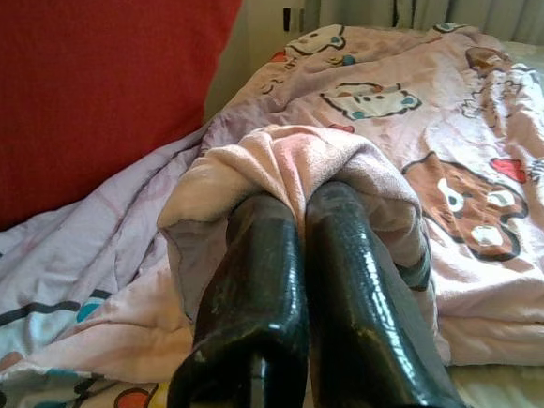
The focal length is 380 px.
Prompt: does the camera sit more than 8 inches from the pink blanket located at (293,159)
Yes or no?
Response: No.

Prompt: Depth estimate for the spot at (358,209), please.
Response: 3 inches.

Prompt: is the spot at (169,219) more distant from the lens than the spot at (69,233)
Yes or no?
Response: No.

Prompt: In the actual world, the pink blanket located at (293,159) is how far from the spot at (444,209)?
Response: 19 inches.

